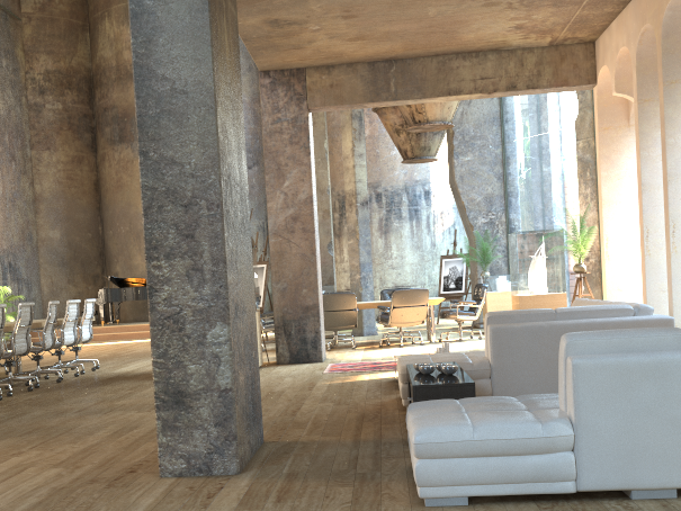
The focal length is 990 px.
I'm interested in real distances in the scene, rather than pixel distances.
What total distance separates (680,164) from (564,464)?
6469mm

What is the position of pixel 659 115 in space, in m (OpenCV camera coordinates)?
(3.39, -1.48, 11.01)

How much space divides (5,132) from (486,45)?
16.4m

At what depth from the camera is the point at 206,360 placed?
17.4 ft

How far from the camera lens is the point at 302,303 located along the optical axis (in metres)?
13.0

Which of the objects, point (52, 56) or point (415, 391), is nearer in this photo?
point (415, 391)

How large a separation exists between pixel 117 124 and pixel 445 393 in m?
22.8

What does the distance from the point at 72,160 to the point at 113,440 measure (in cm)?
2219

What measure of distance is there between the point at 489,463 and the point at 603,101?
375 inches

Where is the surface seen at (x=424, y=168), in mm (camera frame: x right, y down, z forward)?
(2208, -2282, 26671)

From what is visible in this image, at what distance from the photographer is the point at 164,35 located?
536 cm

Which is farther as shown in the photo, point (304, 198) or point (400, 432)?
point (304, 198)

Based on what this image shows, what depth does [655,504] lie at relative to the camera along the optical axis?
416cm

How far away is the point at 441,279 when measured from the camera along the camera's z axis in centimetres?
2243

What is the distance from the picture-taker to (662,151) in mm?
10157

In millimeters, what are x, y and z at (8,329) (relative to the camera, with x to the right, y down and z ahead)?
(-3837, 846, 11165)

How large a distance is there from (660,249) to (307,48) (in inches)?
184

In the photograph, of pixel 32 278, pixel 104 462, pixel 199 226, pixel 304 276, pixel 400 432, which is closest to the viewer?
pixel 199 226

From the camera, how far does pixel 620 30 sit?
1162 centimetres

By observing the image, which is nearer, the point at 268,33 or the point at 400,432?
the point at 400,432

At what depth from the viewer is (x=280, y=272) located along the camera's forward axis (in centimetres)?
1302

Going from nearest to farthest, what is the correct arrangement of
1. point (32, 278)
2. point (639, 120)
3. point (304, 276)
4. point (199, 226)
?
point (199, 226) → point (639, 120) → point (304, 276) → point (32, 278)

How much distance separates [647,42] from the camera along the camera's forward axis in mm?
10933
